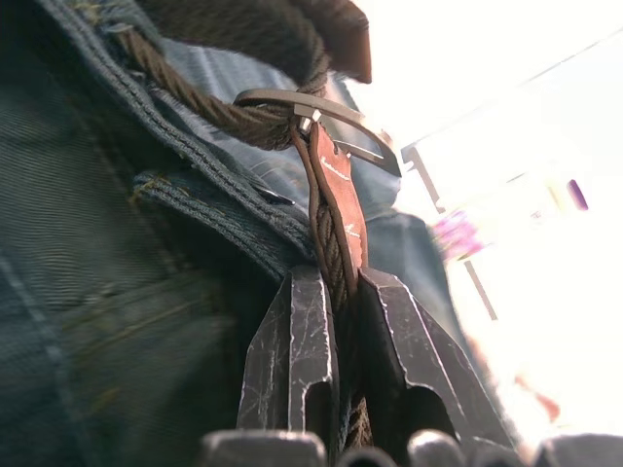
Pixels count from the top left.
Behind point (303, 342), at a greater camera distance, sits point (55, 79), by 0.036 m.
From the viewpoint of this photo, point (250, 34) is 0.109 m away.
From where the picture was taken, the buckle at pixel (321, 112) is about 0.100 m away.
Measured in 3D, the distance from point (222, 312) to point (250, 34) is 0.081 m.
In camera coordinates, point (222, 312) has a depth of 0.109 m.
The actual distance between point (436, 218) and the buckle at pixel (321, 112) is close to 0.409 m.
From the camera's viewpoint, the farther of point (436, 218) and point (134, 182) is point (436, 218).
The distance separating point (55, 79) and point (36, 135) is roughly 0.017 m.
